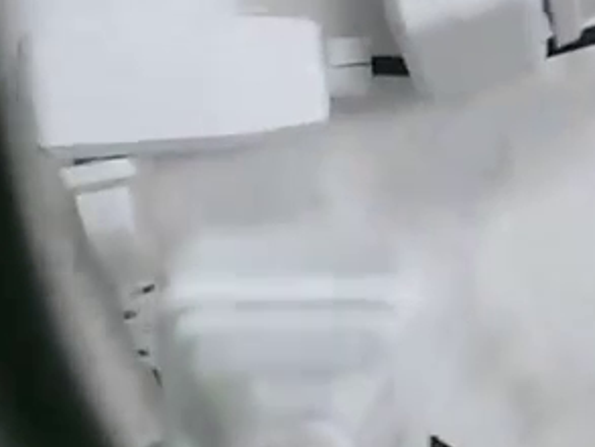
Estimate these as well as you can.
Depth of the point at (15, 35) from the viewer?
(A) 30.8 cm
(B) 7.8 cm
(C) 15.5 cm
C
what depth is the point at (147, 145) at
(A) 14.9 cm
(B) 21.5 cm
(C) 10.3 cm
A
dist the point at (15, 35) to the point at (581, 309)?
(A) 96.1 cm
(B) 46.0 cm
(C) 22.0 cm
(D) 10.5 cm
D
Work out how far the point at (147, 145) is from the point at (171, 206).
1.3 cm.
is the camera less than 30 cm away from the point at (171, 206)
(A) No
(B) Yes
B
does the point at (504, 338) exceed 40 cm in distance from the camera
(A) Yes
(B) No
B
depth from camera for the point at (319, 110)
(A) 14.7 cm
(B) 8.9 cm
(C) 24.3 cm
A
